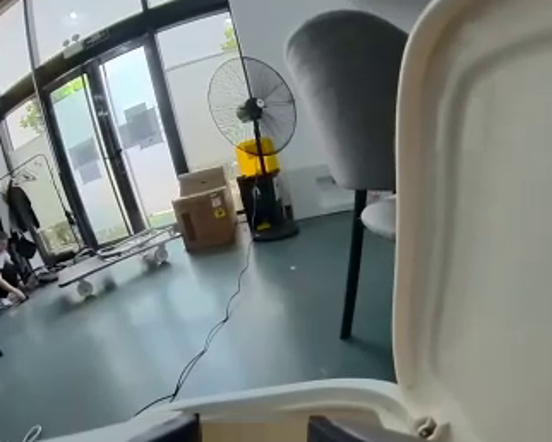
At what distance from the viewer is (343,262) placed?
1.45 meters

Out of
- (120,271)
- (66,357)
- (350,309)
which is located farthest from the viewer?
(120,271)

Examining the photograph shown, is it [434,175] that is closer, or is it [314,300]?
[434,175]

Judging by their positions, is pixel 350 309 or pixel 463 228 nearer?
pixel 463 228

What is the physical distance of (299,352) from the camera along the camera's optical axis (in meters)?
0.77

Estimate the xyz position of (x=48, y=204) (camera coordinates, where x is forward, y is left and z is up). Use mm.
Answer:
(2881, 3066, 399)

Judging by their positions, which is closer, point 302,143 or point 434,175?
point 434,175

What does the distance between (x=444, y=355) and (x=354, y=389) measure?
0.265 ft

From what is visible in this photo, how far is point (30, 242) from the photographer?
2697 millimetres

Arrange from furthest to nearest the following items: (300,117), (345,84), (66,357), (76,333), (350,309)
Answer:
(300,117) > (76,333) > (66,357) > (350,309) > (345,84)

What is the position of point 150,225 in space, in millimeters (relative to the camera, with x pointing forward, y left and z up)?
(3163, 1619, -4)

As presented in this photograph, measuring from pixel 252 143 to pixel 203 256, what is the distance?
1.28 metres

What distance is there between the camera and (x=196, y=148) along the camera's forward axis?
3.01m

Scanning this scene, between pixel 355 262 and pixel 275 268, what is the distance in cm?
84.6

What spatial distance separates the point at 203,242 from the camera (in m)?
2.33

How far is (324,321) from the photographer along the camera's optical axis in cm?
92.5

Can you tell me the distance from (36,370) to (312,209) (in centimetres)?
262.1

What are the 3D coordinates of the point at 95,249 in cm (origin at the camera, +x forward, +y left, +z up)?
(305.5, 244.7, -27.6)

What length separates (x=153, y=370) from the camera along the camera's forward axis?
76.4 cm

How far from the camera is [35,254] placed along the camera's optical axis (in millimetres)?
2777

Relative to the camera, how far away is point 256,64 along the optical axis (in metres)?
2.58

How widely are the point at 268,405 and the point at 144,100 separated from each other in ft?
11.47

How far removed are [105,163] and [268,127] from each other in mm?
2047
